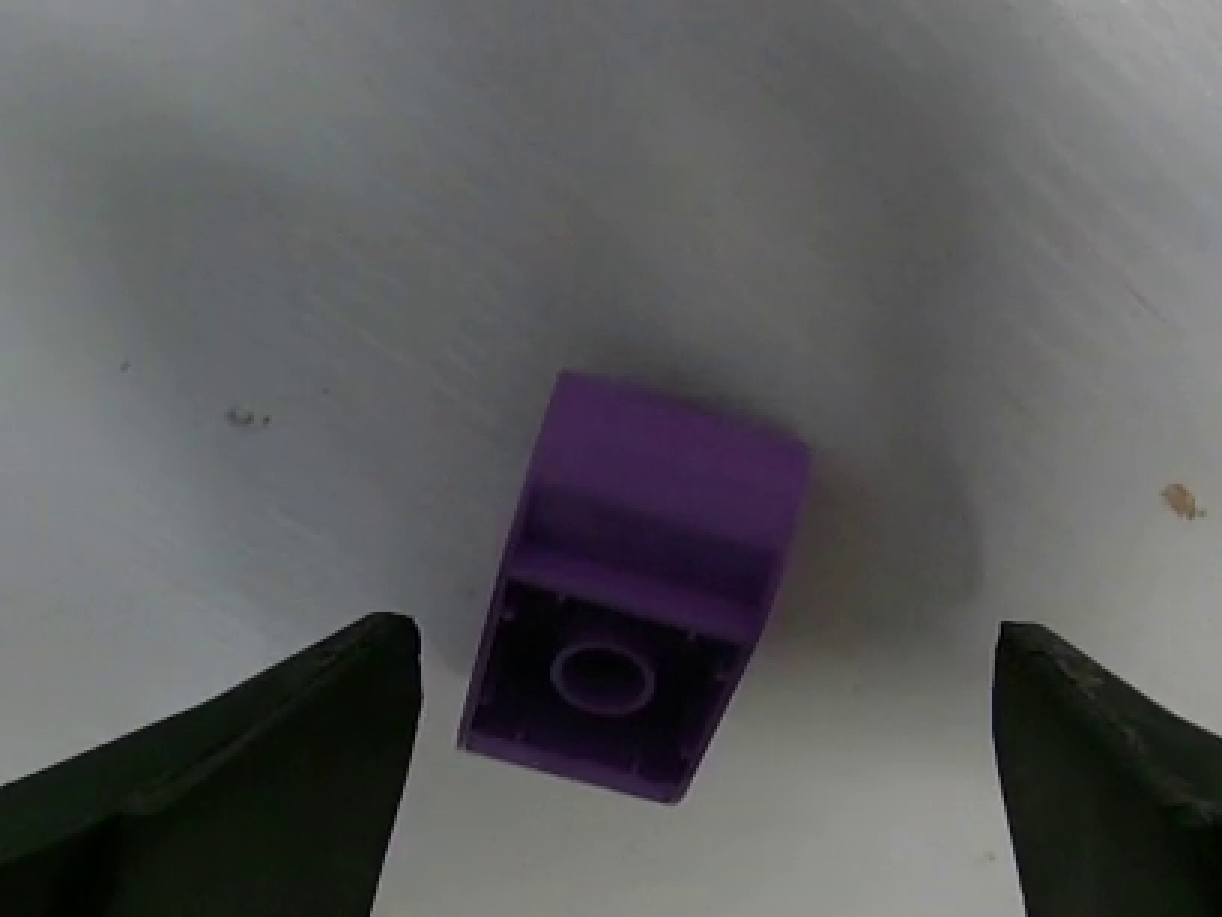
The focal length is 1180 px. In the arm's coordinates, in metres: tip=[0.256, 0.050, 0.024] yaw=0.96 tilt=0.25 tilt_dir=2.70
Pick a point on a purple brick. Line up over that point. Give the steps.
Purple brick: pixel (655, 521)
Spot straight below the gripper: (700, 642)
Gap right in the picture ≈ -0.005 m
Gap up in the picture ≈ 0.021 m
Picture right, in the arm's axes = (cos(yaw), sin(yaw)) = (cos(0.96), sin(0.96)) = (0.574, 0.819)
Picture up, in the arm's axes = (-sin(yaw), cos(yaw)) = (-0.819, 0.574)
Move = gap right × picture right + gap up × picture up = -0.005 × (0.574, 0.819) + 0.021 × (-0.819, 0.574) = (-0.020, 0.008) m
New position = tip + move = (0.256, 0.050) + (-0.020, 0.008) = (0.236, 0.058) m
Length of the move = √((-0.020)² + 0.008²) = 0.022 m
Lined up before moving (within 0.02 m)? 0.022 ≥ 0.02, so no
